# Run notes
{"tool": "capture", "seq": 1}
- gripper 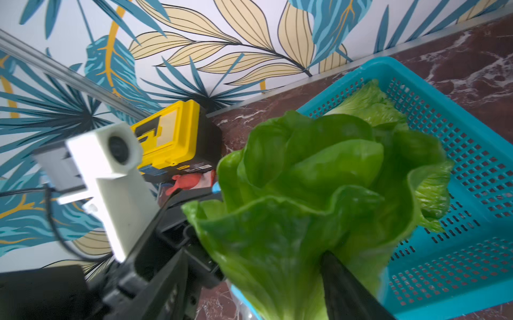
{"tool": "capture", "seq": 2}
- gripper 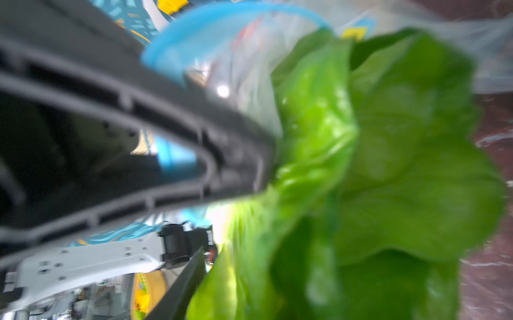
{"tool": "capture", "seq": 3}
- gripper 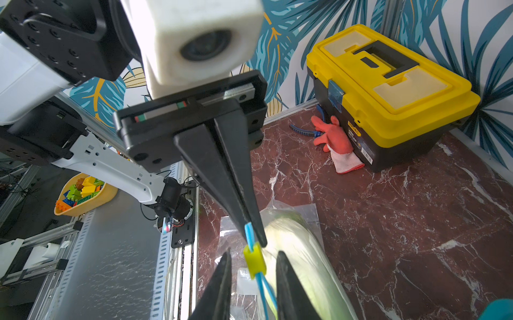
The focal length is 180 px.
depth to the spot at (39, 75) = 16.9 cm
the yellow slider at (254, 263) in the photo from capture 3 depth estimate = 9.6 cm
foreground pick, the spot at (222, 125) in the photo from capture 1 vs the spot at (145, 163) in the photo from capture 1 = The spot at (145, 163) in the photo from capture 1
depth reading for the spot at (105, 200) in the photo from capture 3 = 71.1 cm
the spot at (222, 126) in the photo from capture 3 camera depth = 11.1 cm
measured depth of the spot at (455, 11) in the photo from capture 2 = 19.5 cm
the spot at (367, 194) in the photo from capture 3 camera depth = 43.5 cm
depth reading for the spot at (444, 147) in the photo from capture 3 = 43.3 cm
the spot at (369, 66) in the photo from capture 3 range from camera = 40.6 cm
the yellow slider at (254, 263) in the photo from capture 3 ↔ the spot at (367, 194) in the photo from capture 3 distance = 44.0 cm
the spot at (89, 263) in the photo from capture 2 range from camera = 28.5 cm
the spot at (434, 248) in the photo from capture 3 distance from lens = 34.7 cm
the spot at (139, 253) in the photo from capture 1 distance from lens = 11.1 cm
